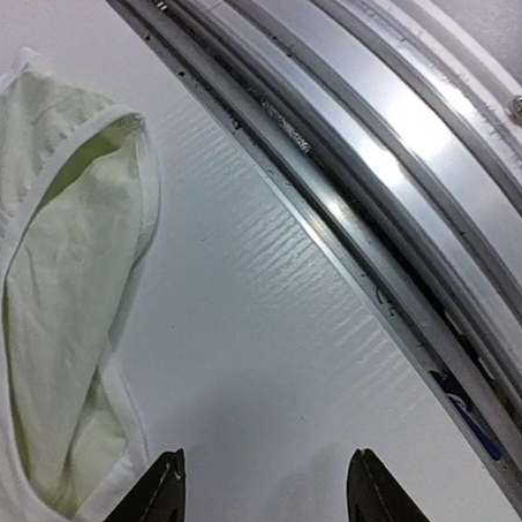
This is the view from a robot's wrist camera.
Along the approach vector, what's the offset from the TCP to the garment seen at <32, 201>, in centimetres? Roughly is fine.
9 centimetres
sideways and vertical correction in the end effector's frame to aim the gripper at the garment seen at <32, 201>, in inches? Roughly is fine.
left 4 inches and up 2 inches
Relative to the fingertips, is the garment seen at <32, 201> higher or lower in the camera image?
higher
